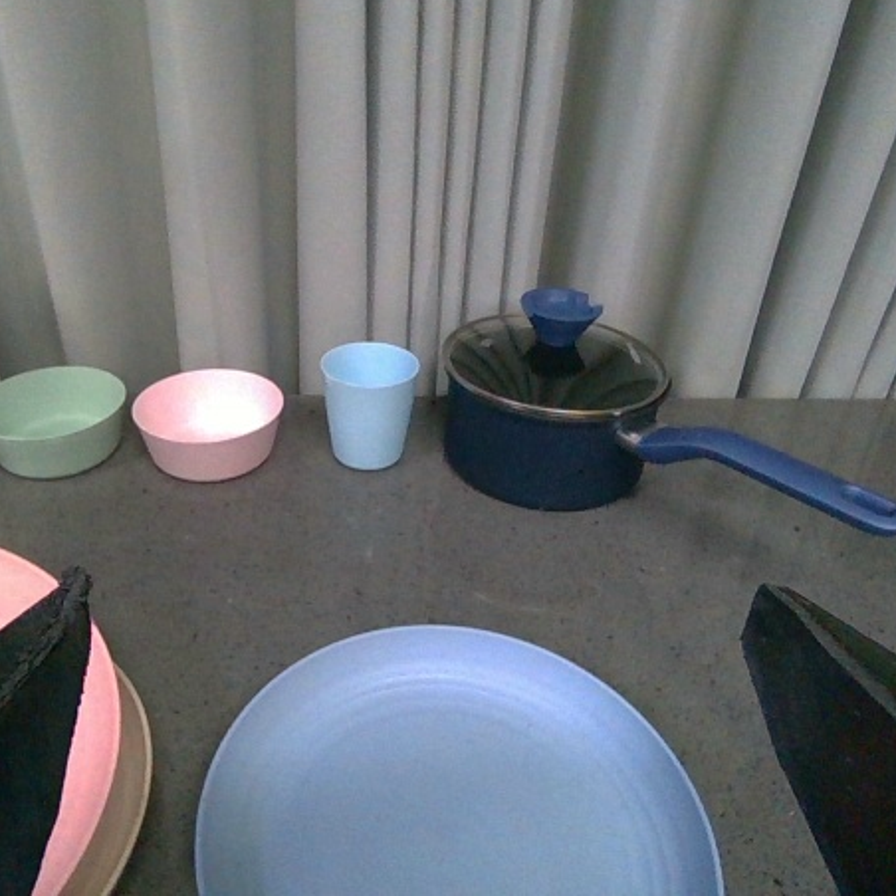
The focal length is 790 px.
Would moving the gripper 0.2 m in its pointing direction leave it still before the dark blue lidded saucepan at pixel (556,411)? Yes or no?

yes

Looking through the wrist camera, do I go up or down to face the cream-beige plate at pixel (125,780) head-on?

Move down in the image.

In the gripper's own coordinates, how far up or down is the light blue plate at pixel (456,780) from its approach axis? Give it in meters.

0.266 m down in the wrist view.

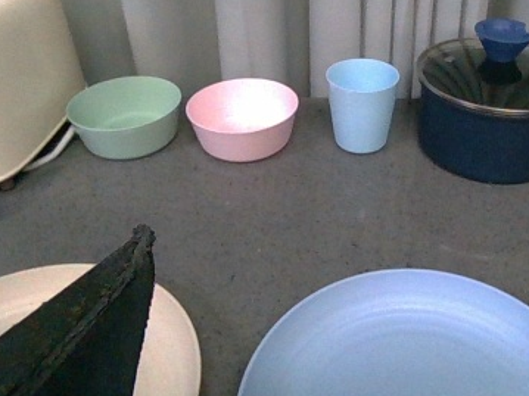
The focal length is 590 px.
Would moving the gripper 0.39 m in its pointing direction leave it still before the blue plate at pixel (426,373)? Yes or no?

no

Looking through the wrist camera, do I go up or down to face the blue plate at pixel (426,373) head-on?

Move down in the image.

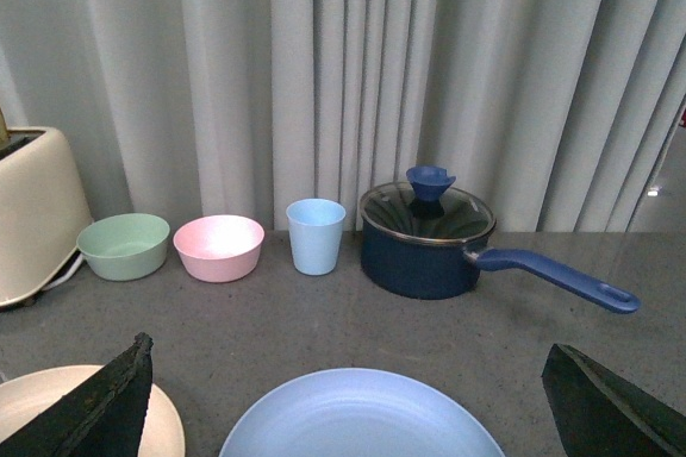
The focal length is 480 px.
Would moving the gripper 0.3 m in its pointing direction leave it still before the blue plate at pixel (366,452)? Yes or no?

no

Looking through the wrist camera, do I go up or down to face the blue plate at pixel (366,452) head-on?

Move down in the image.

